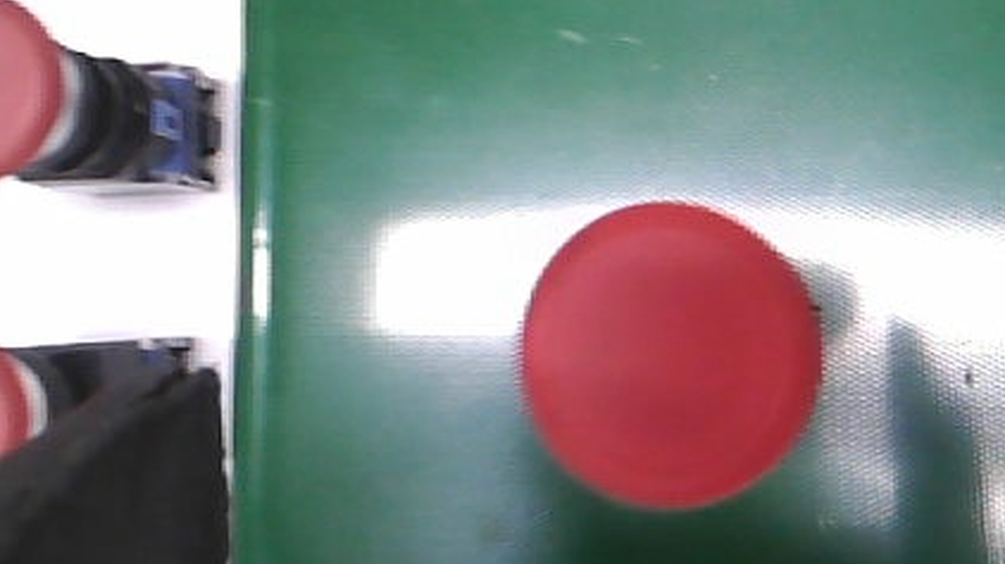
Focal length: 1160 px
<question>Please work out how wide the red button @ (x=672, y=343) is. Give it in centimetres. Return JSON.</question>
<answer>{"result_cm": 3.6}</answer>
